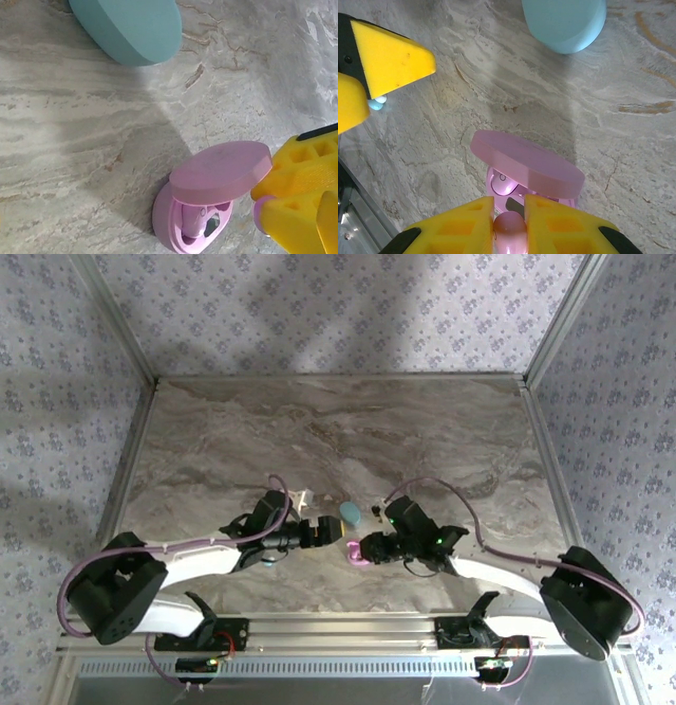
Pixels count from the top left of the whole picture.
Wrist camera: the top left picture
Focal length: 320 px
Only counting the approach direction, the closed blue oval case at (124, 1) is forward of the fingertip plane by 68 mm.
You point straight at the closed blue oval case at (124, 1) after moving 13 mm to the left and 47 mm up.
